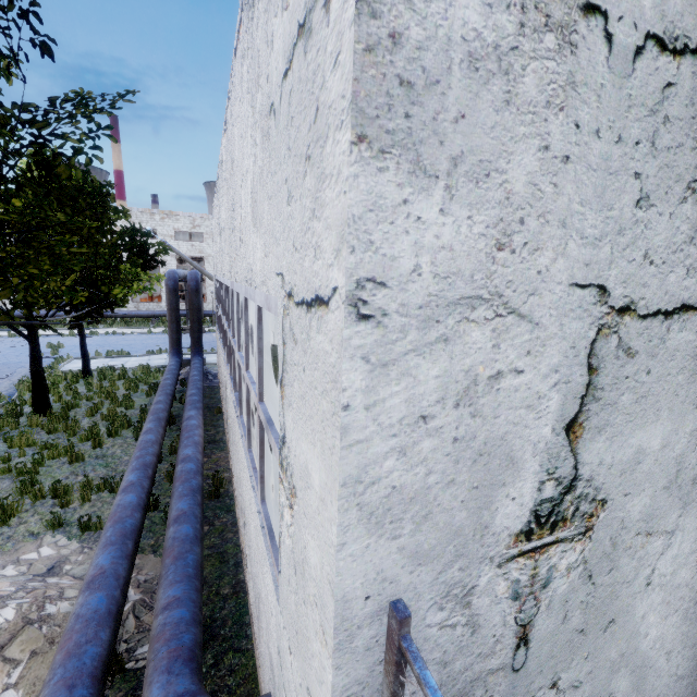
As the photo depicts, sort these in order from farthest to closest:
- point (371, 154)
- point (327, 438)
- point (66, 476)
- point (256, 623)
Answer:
point (66, 476) → point (256, 623) → point (327, 438) → point (371, 154)

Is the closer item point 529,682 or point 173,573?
point 529,682

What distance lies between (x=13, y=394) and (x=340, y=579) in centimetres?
1920

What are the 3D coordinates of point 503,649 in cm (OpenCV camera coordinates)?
(89, 173, 200)

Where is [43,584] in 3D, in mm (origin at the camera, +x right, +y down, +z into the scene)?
(-4838, 3734, 5520)

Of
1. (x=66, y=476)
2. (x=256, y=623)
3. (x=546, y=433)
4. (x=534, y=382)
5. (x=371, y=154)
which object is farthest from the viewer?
(x=66, y=476)

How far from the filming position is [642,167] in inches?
64.0

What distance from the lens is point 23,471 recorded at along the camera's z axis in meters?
9.02

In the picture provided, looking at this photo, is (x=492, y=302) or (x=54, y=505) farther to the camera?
(x=54, y=505)

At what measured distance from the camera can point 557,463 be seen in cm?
183

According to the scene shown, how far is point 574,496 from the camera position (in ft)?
6.41

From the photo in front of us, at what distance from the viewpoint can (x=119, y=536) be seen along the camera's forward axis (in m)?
5.41

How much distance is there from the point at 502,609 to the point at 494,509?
0.68 metres

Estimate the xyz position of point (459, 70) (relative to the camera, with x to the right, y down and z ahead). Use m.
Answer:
(0.38, -0.95, 1.19)

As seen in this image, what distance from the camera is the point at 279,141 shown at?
206cm

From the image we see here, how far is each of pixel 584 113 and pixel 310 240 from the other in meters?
1.24

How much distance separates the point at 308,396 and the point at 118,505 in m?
6.39

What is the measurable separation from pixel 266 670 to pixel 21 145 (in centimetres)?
902

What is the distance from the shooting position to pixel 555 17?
1293mm

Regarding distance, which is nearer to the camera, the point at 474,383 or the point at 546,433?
the point at 474,383

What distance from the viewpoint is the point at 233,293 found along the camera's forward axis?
23.4ft

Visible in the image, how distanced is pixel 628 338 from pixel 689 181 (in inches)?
33.1

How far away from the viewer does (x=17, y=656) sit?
4293mm
